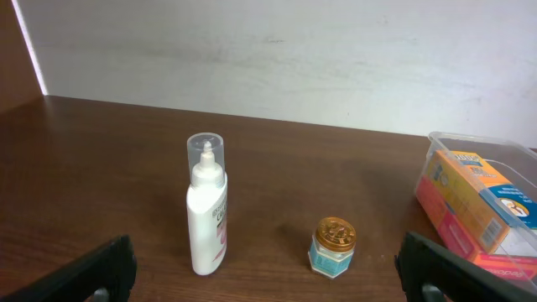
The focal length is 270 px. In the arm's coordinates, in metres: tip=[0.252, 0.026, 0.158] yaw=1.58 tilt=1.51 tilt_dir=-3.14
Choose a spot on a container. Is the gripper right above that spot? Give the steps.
Container: pixel (476, 188)
Where the gripper would land: below the picture
Error right in the picture ≈ 0.236 m
Error up in the picture ≈ 0.173 m
Picture right, in the arm's axes = (cos(yaw), sin(yaw)) = (cos(1.58), sin(1.58)) = (-0.009, 1.000)
Picture up, in the arm's axes = (-sin(yaw), cos(yaw)) = (-1.000, -0.009)
Move = error right · picture right + error up · picture up = 0.236 · (-0.009, 1.000) + 0.173 · (-1.000, -0.009) = (-0.175, 0.234) m
Goal = tip + move = (0.252, 0.026) + (-0.175, 0.234) = (0.077, 0.260) m
Length of the move = √((-0.175)² + 0.234²) = 0.292 m
Lined up (within 0.02 m)? 0.292 ≥ 0.02, so no
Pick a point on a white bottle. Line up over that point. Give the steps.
White bottle: pixel (207, 189)
Where the gripper would land: below the picture
Error right in the picture ≈ -0.045 m
Error up in the picture ≈ 0.114 m
Picture right, in the arm's axes = (cos(yaw), sin(yaw)) = (cos(1.58), sin(1.58)) = (-0.009, 1.000)
Picture up, in the arm's axes = (-sin(yaw), cos(yaw)) = (-1.000, -0.009)
Move = error right · picture right + error up · picture up = -0.045 · (-0.009, 1.000) + 0.114 · (-1.000, -0.009) = (-0.114, -0.046) m
Goal = tip + move = (0.252, 0.026) + (-0.114, -0.046) = (0.138, -0.020) m
Length of the move = √((-0.114)² + (-0.046)²) = 0.123 m
Lined up before moving (within 0.02 m)? 0.123 ≥ 0.02, so no
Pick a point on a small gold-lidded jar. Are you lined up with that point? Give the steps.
Small gold-lidded jar: pixel (331, 252)
Where the gripper would land: below the picture
Error right in the picture ≈ 0.073 m
Error up in the picture ≈ 0.115 m
Picture right, in the arm's axes = (cos(yaw), sin(yaw)) = (cos(1.58), sin(1.58)) = (-0.009, 1.000)
Picture up, in the arm's axes = (-sin(yaw), cos(yaw)) = (-1.000, -0.009)
Move = error right · picture right + error up · picture up = 0.073 · (-0.009, 1.000) + 0.115 · (-1.000, -0.009) = (-0.116, 0.072) m
Goal = tip + move = (0.252, 0.026) + (-0.116, 0.072) = (0.136, 0.098) m
Length of the move = √((-0.116)² + 0.072²) = 0.137 m
Lined up (within 0.02 m)? 0.137 ≥ 0.02, so no
